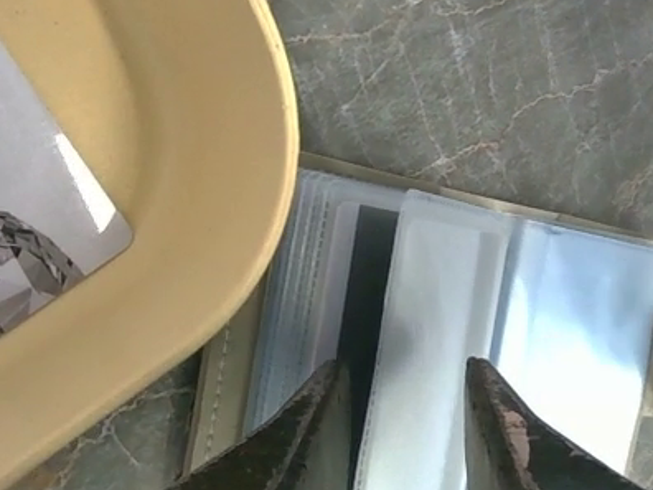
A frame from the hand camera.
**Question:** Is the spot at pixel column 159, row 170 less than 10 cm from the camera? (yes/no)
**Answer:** no

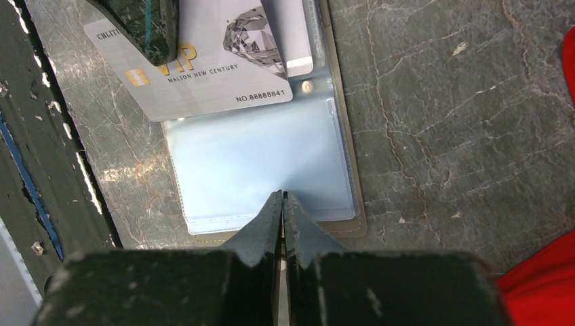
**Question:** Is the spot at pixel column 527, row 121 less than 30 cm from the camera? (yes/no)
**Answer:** yes

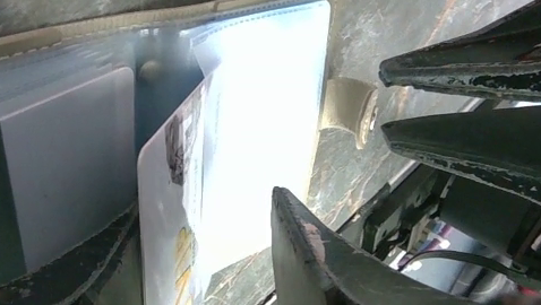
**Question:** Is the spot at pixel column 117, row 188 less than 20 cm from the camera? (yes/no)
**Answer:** yes

